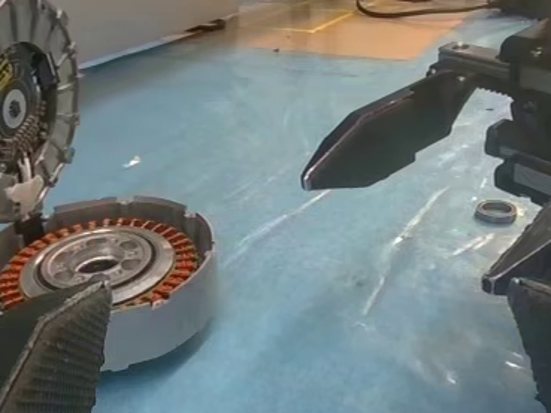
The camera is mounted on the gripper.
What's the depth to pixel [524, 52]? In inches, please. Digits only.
7.6
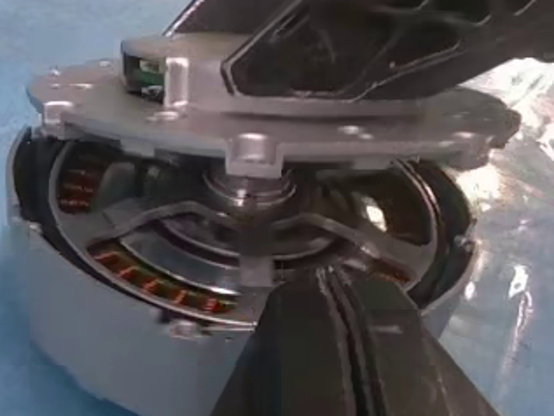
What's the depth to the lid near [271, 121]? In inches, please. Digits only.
4.0
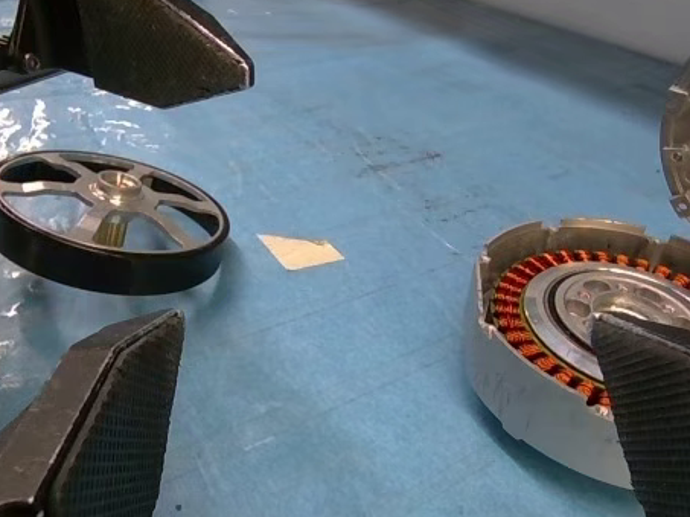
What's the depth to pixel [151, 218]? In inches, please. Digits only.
8.4
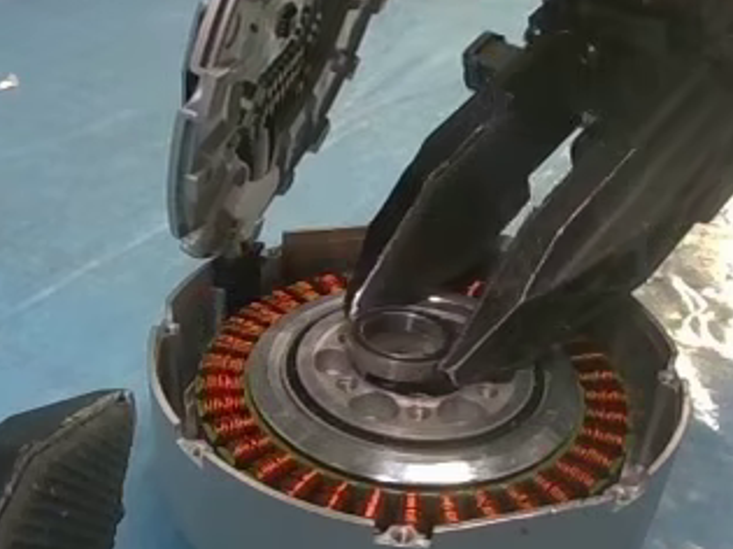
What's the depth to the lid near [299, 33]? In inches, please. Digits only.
6.7
